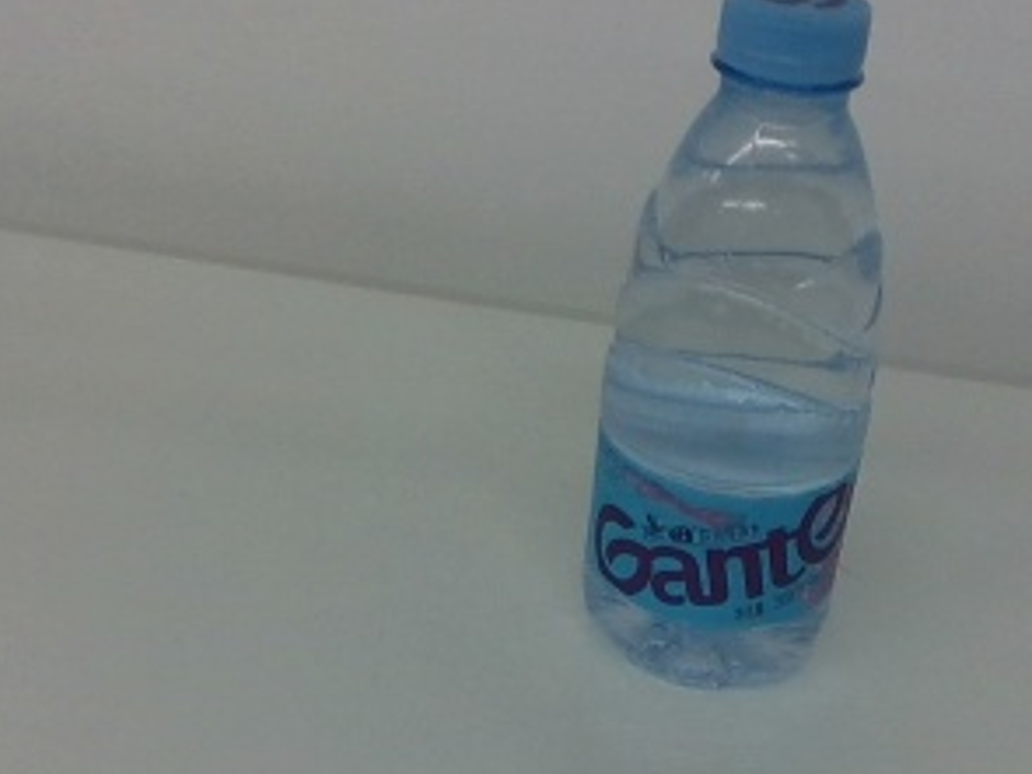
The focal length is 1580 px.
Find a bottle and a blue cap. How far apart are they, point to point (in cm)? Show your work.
Bottle: pixel (739, 372), depth ≈ 34.2 cm
Blue cap: pixel (792, 22), depth ≈ 30.2 cm
Gap in the image plane ≈ 6.1 cm
Depth gap = 34.2 − 30.2 = 4.0 cm
Total distance = √(gap in the image plane² + depth gap²) = √(6.1² + 4.0²) = 7.3 cm
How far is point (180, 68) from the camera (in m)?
0.59
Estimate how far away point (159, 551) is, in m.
0.42
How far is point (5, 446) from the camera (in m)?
0.46
